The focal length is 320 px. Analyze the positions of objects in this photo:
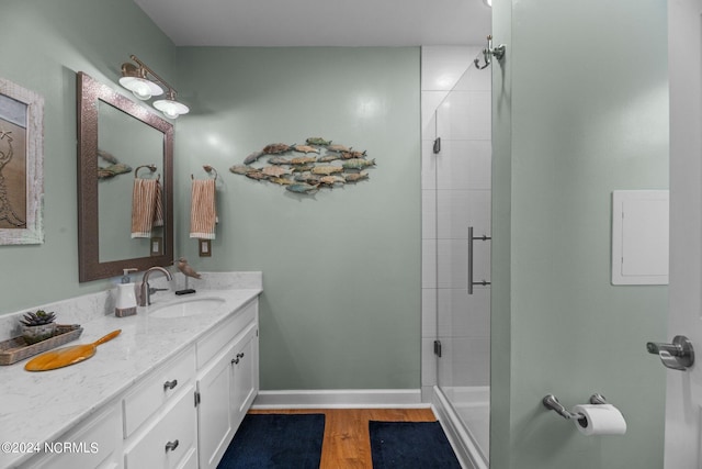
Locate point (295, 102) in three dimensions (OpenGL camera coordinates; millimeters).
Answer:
(-390, 927, -2277)

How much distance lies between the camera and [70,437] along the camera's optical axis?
75 cm

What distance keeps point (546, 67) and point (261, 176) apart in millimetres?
1734

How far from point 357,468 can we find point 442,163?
1.84m

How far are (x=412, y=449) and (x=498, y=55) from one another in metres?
2.01

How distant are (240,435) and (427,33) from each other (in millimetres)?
2801

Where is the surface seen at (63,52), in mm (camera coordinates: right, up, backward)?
(-1238, 783, -1391)

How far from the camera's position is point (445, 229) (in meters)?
2.06

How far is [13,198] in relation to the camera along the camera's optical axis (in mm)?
1178

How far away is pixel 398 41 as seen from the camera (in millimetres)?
2209

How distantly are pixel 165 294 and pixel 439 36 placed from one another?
2461 mm

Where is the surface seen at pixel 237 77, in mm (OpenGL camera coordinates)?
(-795, 1099, -2266)

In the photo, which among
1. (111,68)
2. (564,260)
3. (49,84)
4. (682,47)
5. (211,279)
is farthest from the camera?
(211,279)

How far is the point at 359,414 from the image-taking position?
2.20m

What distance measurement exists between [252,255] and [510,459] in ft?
5.94

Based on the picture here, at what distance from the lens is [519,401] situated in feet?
3.73

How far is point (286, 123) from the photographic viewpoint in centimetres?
228

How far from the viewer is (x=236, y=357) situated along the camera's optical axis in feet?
6.01

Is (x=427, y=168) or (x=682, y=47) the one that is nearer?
(x=682, y=47)

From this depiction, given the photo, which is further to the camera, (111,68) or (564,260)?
(111,68)

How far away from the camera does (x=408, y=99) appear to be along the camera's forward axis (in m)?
2.28

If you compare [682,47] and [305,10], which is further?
[305,10]

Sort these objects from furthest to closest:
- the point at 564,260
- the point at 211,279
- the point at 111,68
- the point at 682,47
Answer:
the point at 211,279
the point at 111,68
the point at 564,260
the point at 682,47
